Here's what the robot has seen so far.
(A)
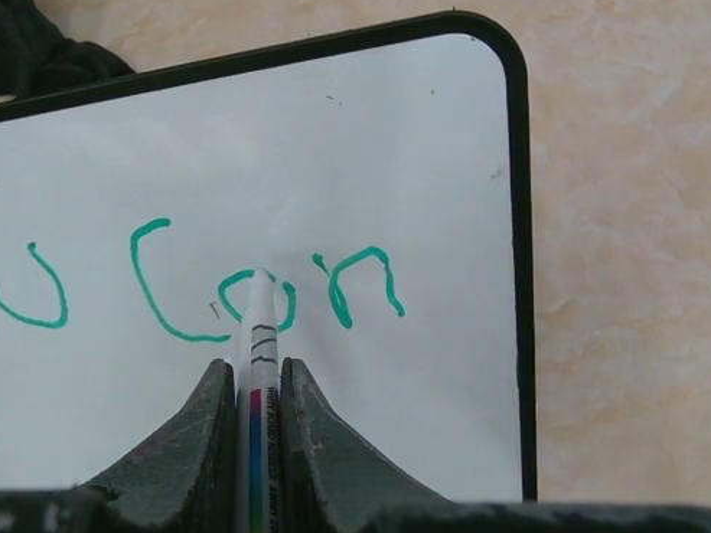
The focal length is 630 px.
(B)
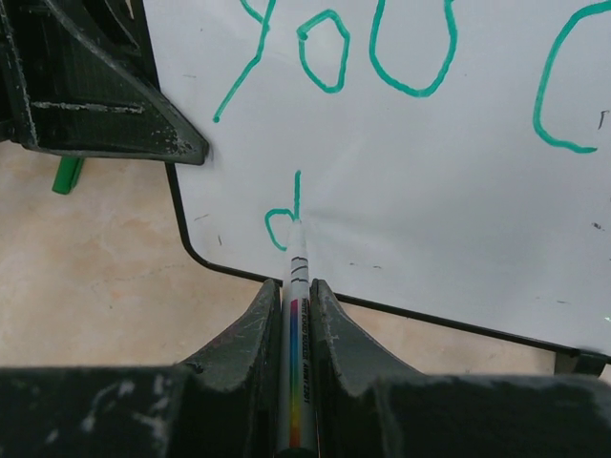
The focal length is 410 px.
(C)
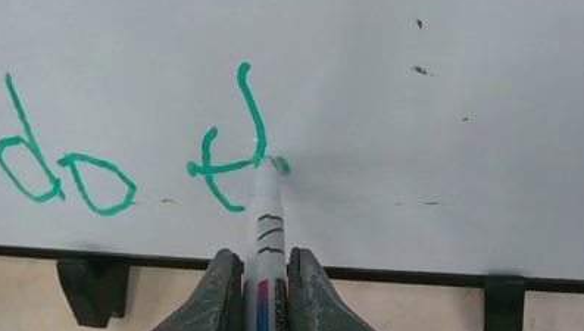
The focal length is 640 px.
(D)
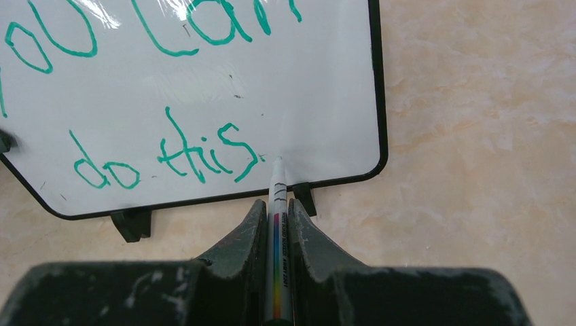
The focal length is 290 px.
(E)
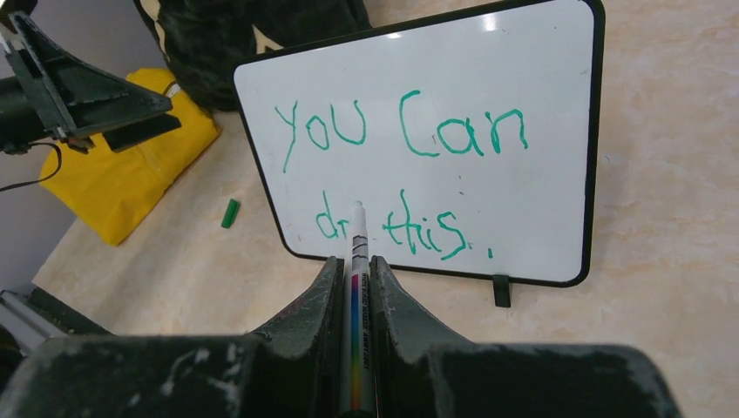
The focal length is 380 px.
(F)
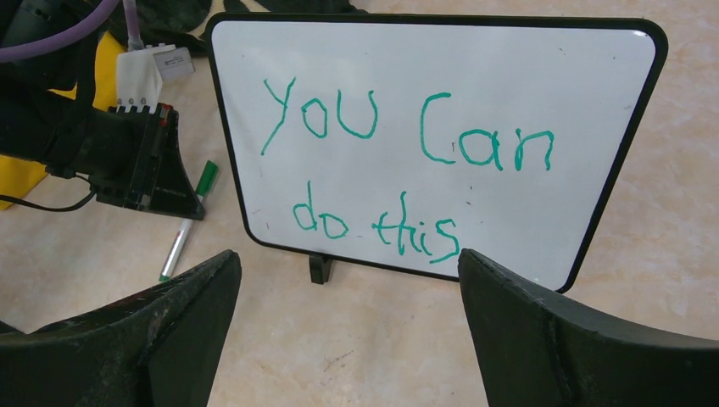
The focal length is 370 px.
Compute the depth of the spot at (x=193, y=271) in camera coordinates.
About 11.0 cm.
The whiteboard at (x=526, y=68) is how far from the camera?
About 22.4 cm.
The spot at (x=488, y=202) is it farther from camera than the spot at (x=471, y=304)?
Yes.
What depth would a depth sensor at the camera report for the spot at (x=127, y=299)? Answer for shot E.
About 52.3 cm.
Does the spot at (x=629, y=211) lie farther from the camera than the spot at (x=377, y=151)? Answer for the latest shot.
Yes.
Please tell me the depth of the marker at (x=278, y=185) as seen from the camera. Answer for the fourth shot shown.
About 15.8 cm.
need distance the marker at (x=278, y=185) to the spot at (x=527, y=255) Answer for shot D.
About 19.8 cm.
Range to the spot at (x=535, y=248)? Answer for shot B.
About 18.4 cm.
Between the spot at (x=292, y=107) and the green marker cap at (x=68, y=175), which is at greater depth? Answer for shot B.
The green marker cap at (x=68, y=175).
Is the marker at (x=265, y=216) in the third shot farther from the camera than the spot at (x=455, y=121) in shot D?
No.
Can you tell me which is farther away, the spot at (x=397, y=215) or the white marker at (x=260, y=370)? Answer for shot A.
The spot at (x=397, y=215).
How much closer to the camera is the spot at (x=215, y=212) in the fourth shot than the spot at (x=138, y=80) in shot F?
6.3 cm.
